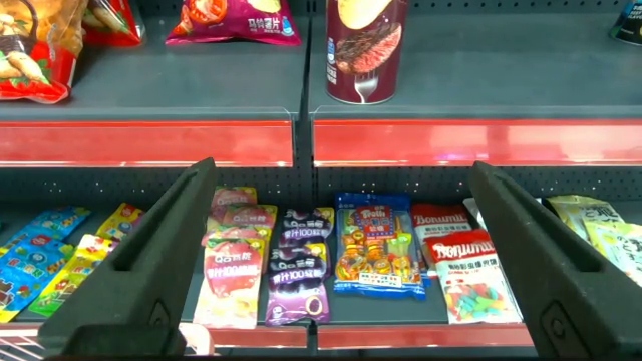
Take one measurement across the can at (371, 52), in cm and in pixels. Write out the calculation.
True size ≈ 5.9 cm
Edge pixels: (327, 52), (399, 52)
Size in the image = 399 - 327 = 72 px
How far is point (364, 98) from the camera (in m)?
0.277
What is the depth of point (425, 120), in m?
0.262
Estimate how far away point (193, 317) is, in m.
0.558
